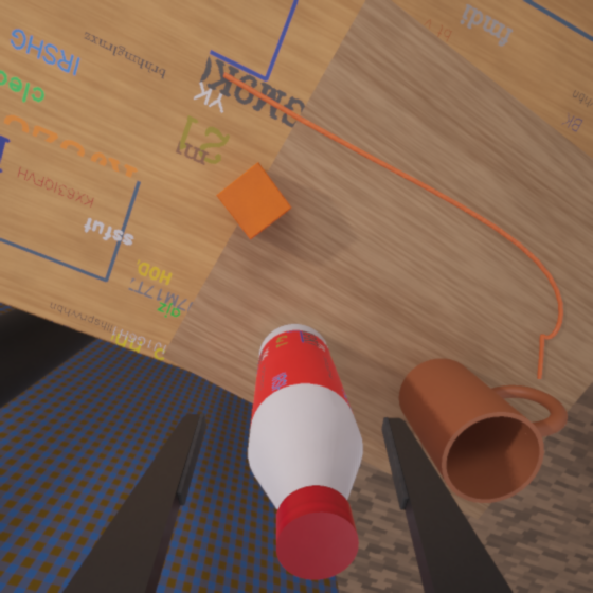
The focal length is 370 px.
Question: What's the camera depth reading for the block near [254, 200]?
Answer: 238 millimetres

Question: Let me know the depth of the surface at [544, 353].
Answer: 312 millimetres

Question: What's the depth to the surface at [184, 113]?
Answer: 254 millimetres

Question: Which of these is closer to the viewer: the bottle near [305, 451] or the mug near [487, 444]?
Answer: The bottle

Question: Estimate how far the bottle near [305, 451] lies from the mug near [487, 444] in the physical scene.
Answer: 195 millimetres

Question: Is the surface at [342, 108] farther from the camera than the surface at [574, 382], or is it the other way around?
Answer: The surface at [574, 382]

